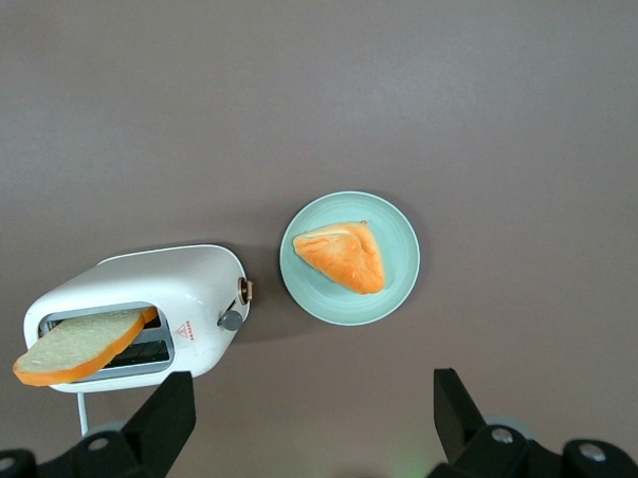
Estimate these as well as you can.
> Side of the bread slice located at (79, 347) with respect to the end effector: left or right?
left
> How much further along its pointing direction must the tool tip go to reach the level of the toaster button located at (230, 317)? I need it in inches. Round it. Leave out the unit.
12
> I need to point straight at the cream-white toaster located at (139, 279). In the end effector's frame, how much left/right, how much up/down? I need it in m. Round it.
left 0.23, down 0.05
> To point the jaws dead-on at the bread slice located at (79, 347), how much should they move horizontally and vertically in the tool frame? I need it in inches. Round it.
left 10, down 4
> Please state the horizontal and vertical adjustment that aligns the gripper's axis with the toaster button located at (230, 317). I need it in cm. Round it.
left 12, down 9
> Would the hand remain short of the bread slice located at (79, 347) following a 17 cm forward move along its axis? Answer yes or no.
Yes
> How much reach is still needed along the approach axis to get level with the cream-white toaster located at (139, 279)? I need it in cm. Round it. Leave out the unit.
30
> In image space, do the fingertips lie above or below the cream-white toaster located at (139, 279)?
Below
